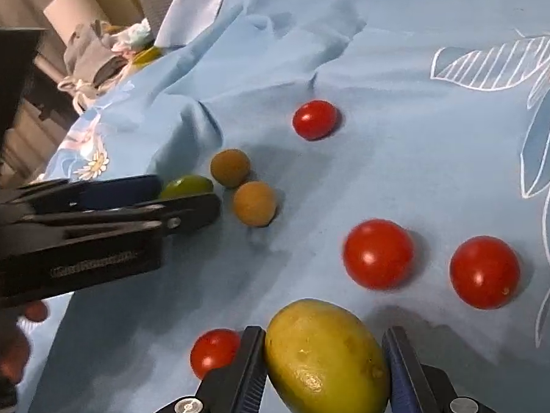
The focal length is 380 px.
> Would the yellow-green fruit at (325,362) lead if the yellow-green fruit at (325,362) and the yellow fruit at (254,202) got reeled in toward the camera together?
yes
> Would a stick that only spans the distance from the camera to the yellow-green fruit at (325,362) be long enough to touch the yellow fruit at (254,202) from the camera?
no
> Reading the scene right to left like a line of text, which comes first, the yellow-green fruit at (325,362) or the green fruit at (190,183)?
the yellow-green fruit
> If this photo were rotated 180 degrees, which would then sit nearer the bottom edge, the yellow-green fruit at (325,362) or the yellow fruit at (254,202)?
the yellow fruit
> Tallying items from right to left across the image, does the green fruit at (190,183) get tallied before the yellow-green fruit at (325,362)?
no
